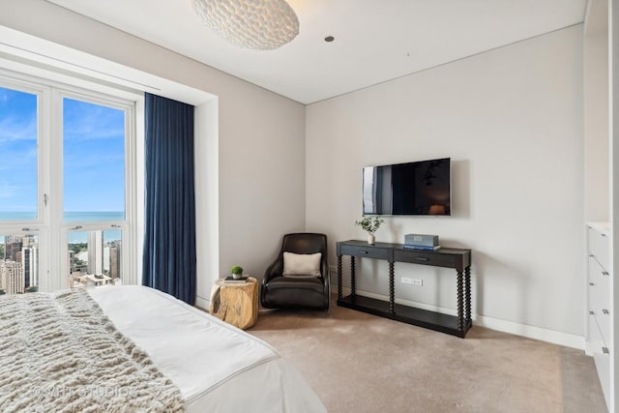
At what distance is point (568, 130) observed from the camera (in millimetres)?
2555

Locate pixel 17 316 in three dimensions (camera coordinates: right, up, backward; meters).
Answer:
(-1.37, -0.52, -1.41)

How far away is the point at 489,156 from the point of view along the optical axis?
2938mm

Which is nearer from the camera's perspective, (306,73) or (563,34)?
(563,34)

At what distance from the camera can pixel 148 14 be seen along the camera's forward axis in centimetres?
237

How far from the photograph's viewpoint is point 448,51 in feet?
9.65

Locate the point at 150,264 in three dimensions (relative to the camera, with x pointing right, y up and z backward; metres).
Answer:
(-1.74, -0.64, -3.29)

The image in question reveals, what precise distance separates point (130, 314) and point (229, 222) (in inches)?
78.2

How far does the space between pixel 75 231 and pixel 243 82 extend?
7.99ft

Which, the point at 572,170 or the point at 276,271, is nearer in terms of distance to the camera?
the point at 572,170

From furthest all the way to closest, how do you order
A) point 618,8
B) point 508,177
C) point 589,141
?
point 508,177, point 589,141, point 618,8

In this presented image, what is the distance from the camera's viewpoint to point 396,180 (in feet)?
11.2

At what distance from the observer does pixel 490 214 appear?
2.94 meters

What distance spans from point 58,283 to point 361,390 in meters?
3.03

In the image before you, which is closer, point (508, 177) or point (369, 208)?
point (508, 177)

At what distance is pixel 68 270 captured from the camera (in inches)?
120

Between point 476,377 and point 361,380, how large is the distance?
2.66 ft

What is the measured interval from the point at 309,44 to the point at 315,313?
2.77 metres

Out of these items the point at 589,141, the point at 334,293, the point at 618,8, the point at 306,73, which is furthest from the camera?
the point at 334,293

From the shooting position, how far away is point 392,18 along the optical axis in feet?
7.93

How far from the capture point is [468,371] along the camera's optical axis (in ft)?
7.13

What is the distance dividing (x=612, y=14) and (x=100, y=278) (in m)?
4.47

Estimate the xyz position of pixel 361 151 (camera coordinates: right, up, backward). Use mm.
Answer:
(670, 713, -3877)
